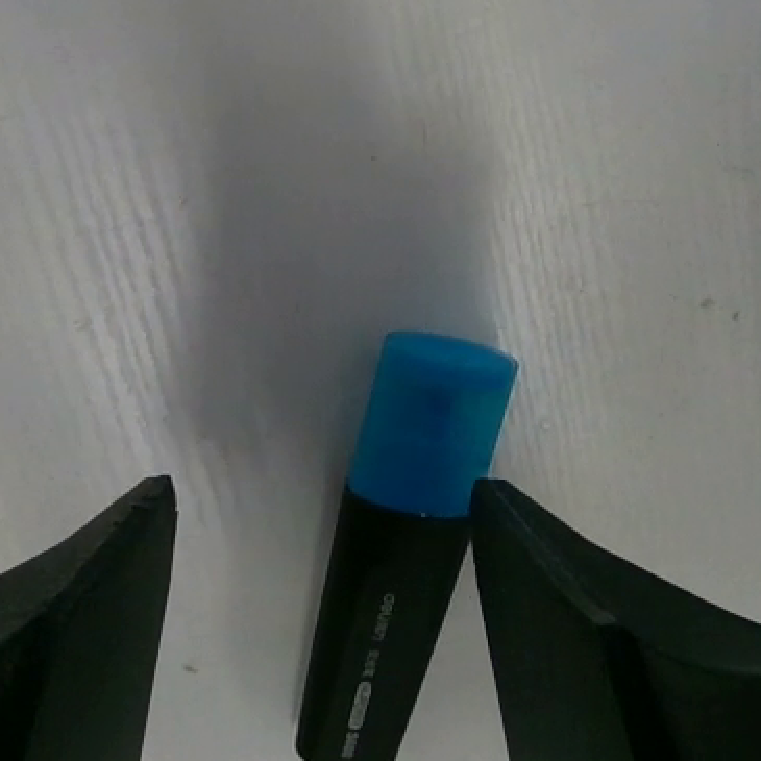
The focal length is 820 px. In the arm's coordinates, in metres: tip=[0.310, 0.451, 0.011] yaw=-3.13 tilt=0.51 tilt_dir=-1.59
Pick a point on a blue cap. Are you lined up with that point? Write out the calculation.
Blue cap: pixel (434, 426)
Going straight down, the gripper lands at: (319, 445)
Offset right in the image ≈ 0.021 m
Offset up in the image ≈ 0.011 m
Image right, in the arm's axes = (cos(yaw), sin(yaw)) = (cos(-3.13), sin(-3.13)) = (-1.000, -0.012)
Image up, in the arm's axes = (-sin(yaw), cos(yaw)) = (0.012, -1.000)
Move = offset right × image right + offset up × image up = 0.021 × (-1.000, -0.012) + 0.011 × (0.012, -1.000) = (-0.021, -0.011) m
Goal = tip + move = (0.310, 0.451) + (-0.021, -0.011) = (0.289, 0.440) m
Distance to move = √((-0.021)² + (-0.011)²) = 0.024 m
Lined up (within 0.02 m)? 0.024 ≥ 0.02, so no
